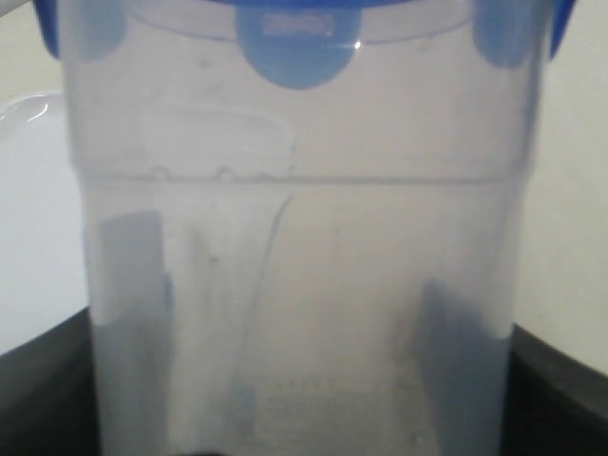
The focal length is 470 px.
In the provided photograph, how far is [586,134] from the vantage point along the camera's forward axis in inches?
12.19

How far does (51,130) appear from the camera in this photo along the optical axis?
29.5cm

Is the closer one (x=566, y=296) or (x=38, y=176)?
(x=566, y=296)

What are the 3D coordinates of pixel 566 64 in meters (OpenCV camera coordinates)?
(0.217, -0.117, 0.388)

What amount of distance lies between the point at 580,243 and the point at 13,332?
0.260 metres

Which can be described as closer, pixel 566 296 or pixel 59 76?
pixel 566 296

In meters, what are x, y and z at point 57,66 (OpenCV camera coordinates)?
(-0.188, -0.108, 0.363)

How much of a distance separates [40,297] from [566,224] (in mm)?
254

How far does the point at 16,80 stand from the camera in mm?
349

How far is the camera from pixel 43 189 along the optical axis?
0.254 meters

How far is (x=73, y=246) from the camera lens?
0.224 meters

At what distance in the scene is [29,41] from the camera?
0.398 meters

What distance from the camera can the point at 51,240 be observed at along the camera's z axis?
8.90 inches

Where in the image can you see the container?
[304,266]

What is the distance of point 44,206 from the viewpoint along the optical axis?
0.244 metres

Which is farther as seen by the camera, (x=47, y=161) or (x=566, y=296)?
(x=47, y=161)
